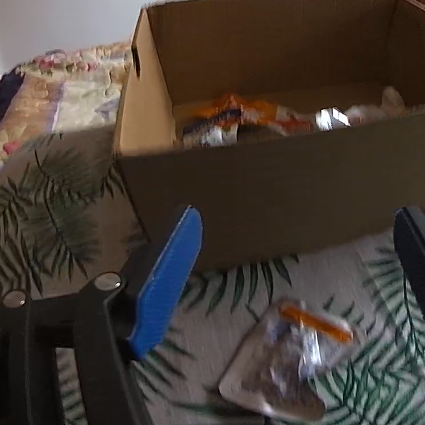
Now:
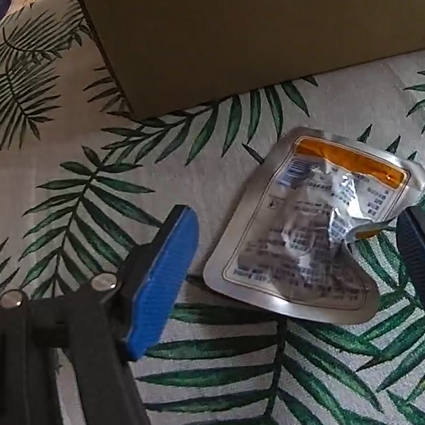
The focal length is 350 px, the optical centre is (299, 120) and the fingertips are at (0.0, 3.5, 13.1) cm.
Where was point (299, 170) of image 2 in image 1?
[282, 329]
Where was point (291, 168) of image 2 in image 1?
[277, 327]
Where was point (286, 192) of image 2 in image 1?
[274, 343]
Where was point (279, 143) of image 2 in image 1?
[270, 307]
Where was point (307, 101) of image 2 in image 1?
[291, 275]
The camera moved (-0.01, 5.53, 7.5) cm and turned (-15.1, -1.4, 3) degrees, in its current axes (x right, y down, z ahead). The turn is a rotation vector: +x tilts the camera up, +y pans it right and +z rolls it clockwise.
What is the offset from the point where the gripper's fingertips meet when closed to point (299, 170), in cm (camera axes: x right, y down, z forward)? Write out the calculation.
Same point in image 1: (282, 329)
Lens distortion: too large to triangulate
Depth by eye ≈ 13.7 cm
Right of the camera = (x − centre x) × depth / focal length = (299 − 299) × 13.7 / 350 = 0.0 cm
Down from the camera = (y − centre y) × depth / focal length = (170 − 120) × 13.7 / 350 = 2.0 cm
From the fingertips = (right, down, depth) − fingertips = (0.0, 2.0, 13.7) − (0.0, 3.5, 13.1) = (0.0, -1.5, 0.6) cm
Between the fingers? maybe
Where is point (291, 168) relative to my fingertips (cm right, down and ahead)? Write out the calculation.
Same point in image 1: (277, 327)
Lens distortion: too large to triangulate
Depth by eye ≈ 13.9 cm
Right of the camera = (x − centre x) × depth / focal length = (291 − 299) × 13.9 / 350 = -0.3 cm
Down from the camera = (y − centre y) × depth / focal length = (168 − 120) × 13.9 / 350 = 1.9 cm
From the fingertips = (right, down, depth) − fingertips = (-0.3, 1.9, 13.9) − (0.0, 3.5, 13.1) = (-0.3, -1.6, 0.8) cm
Between the fingers? maybe
